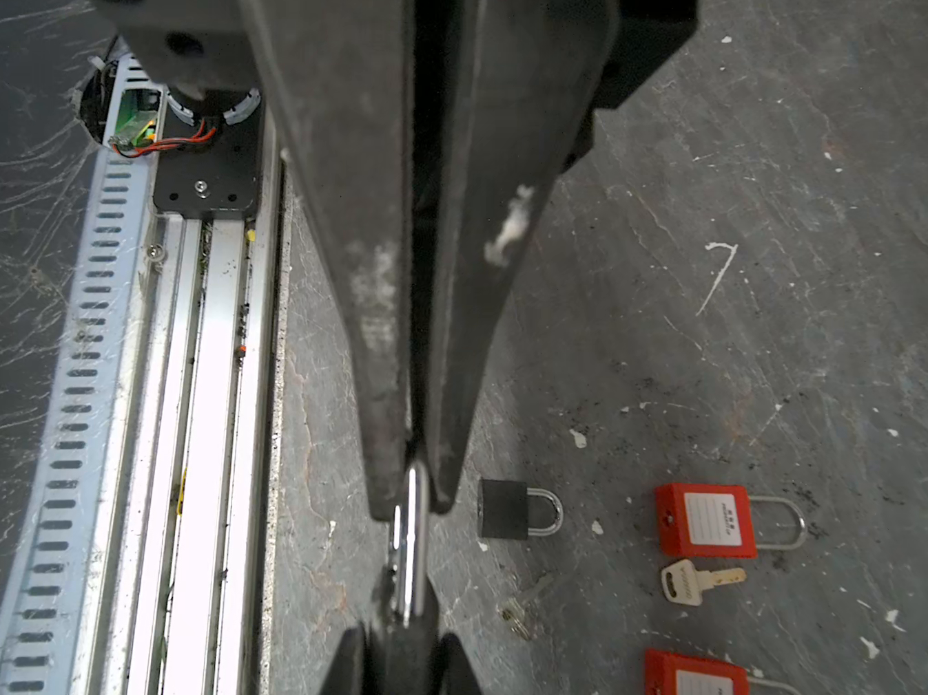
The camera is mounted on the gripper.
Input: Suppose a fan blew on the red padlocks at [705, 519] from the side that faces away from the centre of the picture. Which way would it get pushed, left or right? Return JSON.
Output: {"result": "left"}
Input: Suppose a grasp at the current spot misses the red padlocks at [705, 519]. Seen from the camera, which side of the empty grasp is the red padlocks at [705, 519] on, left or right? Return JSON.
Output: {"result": "right"}
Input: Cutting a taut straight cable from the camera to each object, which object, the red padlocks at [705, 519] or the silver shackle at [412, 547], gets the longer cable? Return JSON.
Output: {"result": "the red padlocks"}
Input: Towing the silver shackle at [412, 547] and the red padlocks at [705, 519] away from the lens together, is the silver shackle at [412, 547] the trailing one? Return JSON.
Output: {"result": "yes"}
